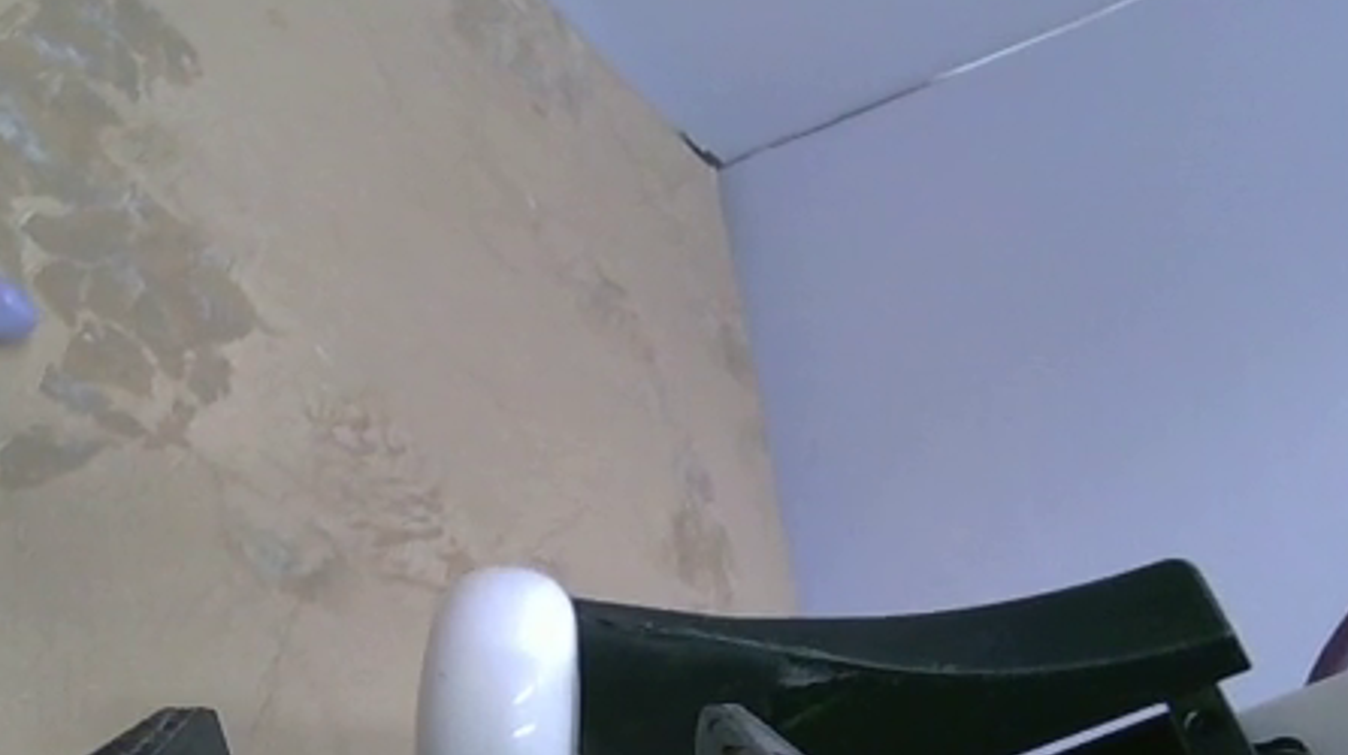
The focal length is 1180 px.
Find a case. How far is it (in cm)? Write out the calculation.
Pixel: (500, 723)
Edge pixels: (418, 726), (578, 726)
Apparent size = 578 - 418 = 160 px
Real size ≈ 2.1 cm
Distance from the camera = focal length · real size / apparent size = 1180 · 2.1 / 160 = 15.5 cm
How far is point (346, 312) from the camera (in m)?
0.412
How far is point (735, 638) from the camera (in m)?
0.191
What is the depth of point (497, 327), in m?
0.506
